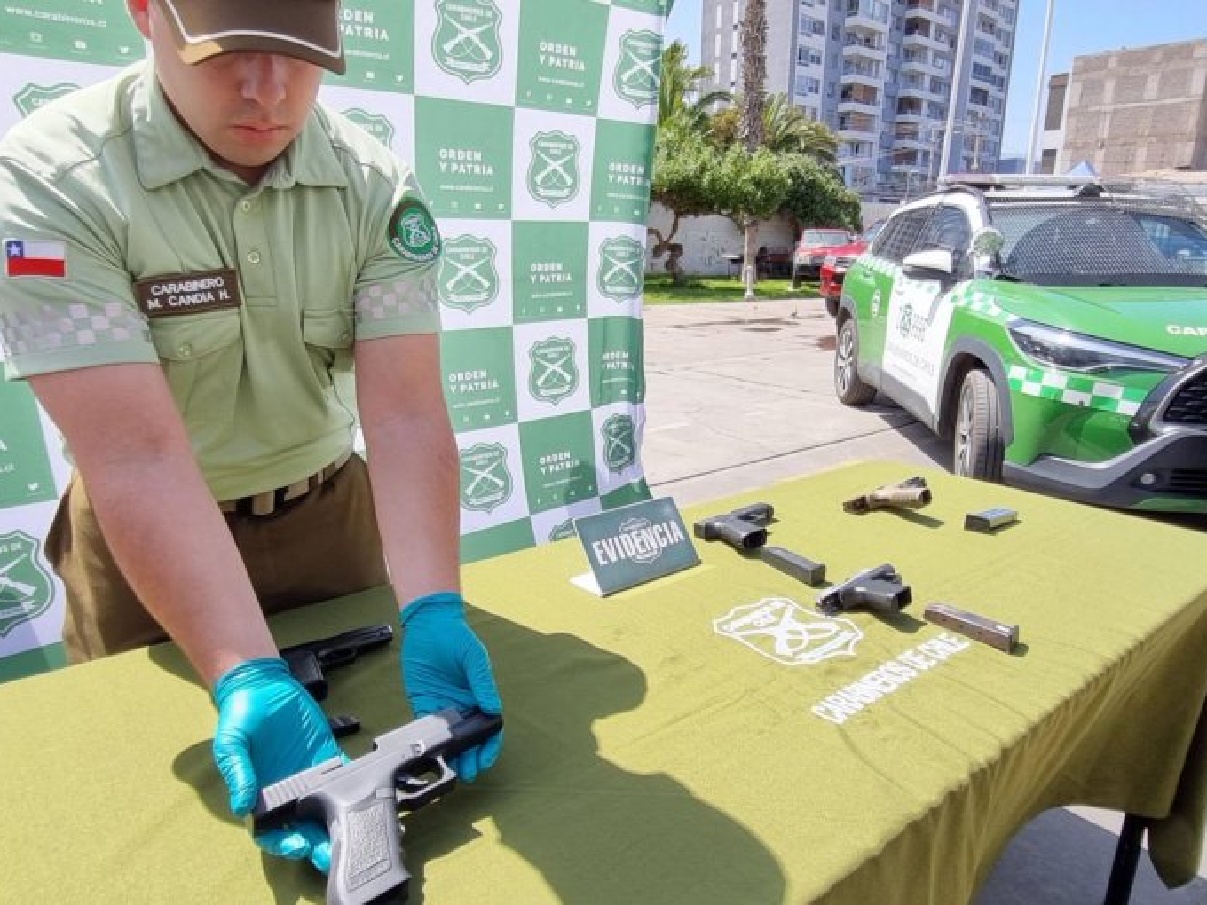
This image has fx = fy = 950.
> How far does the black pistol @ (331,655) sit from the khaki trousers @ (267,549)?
285 mm or so.
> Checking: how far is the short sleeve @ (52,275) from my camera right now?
Approximately 915 mm.
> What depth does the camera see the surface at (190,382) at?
Looks like 1106 mm.
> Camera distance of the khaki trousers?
About 1260 mm from the camera.
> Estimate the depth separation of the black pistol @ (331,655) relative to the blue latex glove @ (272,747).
My estimate is 190 mm.
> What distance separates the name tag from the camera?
Close to 1032 mm.
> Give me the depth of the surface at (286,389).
I'd estimate 1157 mm.
